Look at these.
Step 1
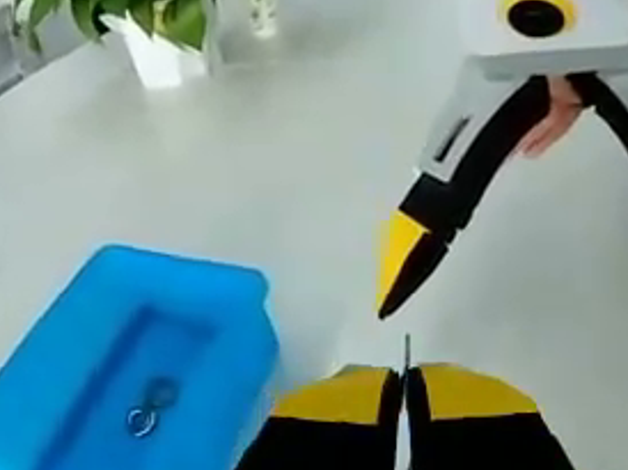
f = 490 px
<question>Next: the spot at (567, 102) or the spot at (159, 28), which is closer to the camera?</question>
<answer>spot at (567, 102)</answer>
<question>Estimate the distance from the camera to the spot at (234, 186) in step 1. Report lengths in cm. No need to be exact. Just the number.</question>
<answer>41</answer>
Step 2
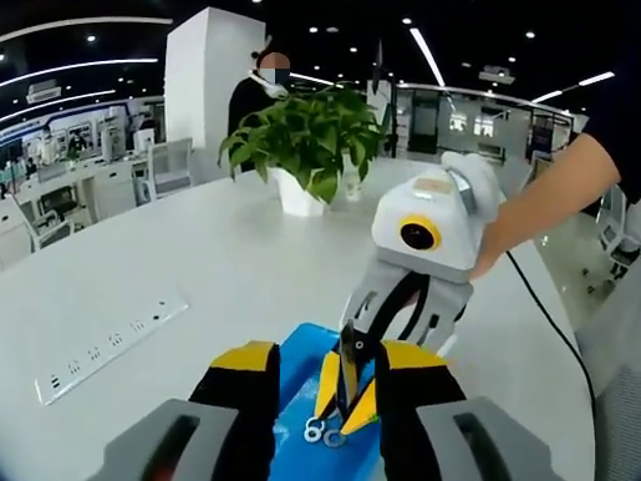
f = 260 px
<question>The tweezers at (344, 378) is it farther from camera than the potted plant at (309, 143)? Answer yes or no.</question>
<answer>No.</answer>
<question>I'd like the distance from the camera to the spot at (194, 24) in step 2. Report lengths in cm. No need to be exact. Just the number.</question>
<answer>209</answer>
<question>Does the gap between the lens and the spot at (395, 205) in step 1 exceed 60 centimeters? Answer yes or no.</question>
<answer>No.</answer>
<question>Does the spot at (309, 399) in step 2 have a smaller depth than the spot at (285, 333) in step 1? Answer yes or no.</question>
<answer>Yes.</answer>
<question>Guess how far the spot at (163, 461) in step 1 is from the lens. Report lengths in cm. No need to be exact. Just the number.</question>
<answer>17</answer>
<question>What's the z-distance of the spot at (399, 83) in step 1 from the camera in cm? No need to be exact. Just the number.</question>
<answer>51</answer>
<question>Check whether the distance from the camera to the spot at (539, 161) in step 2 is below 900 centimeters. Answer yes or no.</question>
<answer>Yes.</answer>
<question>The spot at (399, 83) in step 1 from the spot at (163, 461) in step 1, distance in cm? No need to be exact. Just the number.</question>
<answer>45</answer>
